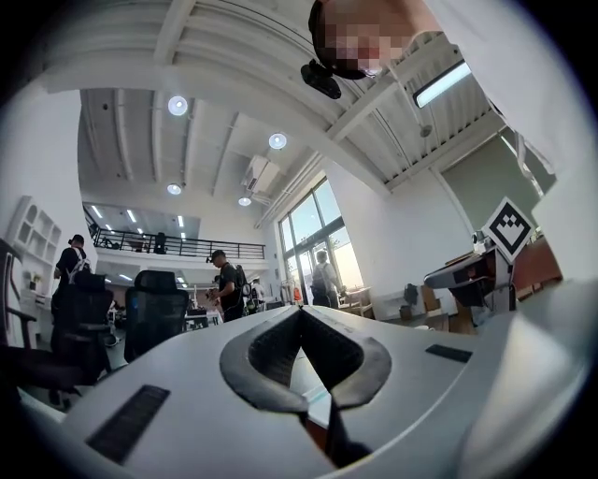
Q: What's the range from the camera to the spot at pixel (290, 106)?
A: approx. 4.0 feet
Q: Which is closest to the camera between the spot at pixel (232, 125) and the spot at pixel (237, 174)?
A: the spot at pixel (232, 125)
Q: Can you tell how far the spot at pixel (216, 122) is from the camera?
A: approx. 11.6 feet
Q: Quick check: how far is the spot at pixel (216, 122) from the spot at pixel (202, 281)?
A: approx. 21.8 feet
